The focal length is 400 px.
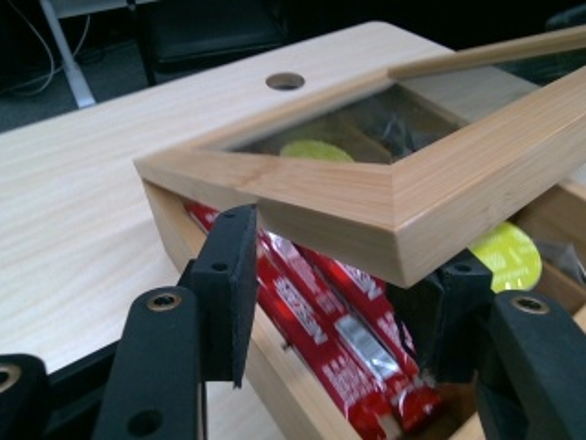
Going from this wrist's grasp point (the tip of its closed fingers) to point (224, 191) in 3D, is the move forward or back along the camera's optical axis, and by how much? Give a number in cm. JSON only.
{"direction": "forward", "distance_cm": 4.6}

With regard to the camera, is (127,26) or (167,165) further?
(127,26)

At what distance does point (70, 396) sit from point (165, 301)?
0.81 inches

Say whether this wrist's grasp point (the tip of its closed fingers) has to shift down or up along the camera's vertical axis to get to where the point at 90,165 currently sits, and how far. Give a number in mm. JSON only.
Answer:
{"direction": "up", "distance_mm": 60}

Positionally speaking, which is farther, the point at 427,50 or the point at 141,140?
the point at 427,50

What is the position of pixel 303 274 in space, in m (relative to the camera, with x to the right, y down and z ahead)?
(0.005, 0.029, 0.211)

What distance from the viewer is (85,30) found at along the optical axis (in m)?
1.915

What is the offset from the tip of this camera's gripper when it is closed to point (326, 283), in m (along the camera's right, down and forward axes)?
(0.009, 0.025, 0.094)

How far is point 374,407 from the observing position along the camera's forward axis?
166 mm

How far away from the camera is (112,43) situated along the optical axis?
82.95 inches

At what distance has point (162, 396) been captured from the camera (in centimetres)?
5.0

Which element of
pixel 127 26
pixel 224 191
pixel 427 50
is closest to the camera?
pixel 224 191

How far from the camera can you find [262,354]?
0.578 ft

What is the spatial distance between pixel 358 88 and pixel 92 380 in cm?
31.7

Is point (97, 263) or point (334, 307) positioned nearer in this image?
point (334, 307)

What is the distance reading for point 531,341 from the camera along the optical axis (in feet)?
0.197

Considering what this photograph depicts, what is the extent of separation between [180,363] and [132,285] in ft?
0.836

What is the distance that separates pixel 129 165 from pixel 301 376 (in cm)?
29.6

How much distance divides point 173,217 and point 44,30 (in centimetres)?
202.4

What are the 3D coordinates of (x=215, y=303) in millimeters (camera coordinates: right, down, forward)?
(-15, 16, 75)

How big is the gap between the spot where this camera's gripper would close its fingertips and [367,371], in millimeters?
88

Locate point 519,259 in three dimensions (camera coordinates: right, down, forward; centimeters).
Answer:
(11.5, 2.0, 20.2)

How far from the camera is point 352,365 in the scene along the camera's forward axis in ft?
0.577

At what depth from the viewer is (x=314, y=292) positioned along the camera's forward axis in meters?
0.202

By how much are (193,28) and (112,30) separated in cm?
127.9

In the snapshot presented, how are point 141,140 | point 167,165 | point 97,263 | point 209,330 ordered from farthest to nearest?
point 141,140 → point 97,263 → point 167,165 → point 209,330

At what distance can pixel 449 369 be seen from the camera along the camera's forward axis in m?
0.079
